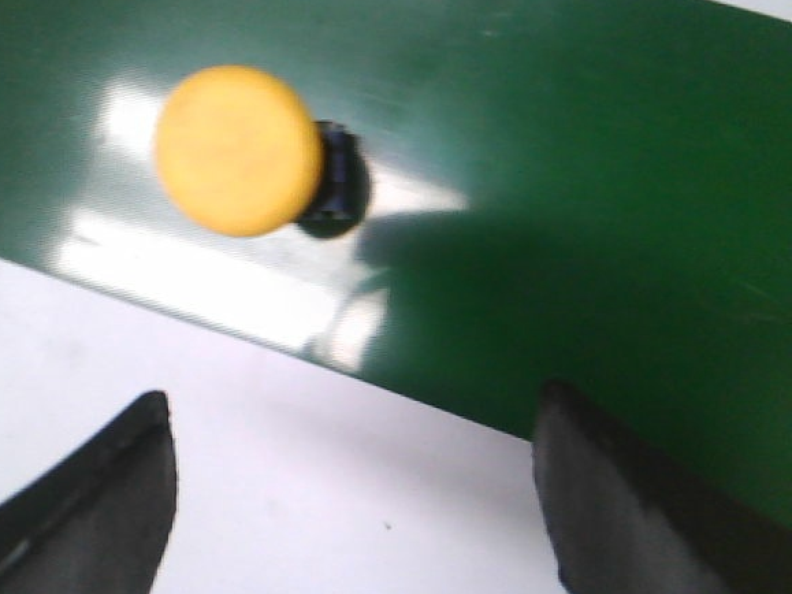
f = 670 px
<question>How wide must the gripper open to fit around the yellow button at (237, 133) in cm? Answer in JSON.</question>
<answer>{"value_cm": 3.6}</answer>
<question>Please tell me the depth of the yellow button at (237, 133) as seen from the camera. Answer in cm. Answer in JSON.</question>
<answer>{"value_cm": 14.2}</answer>
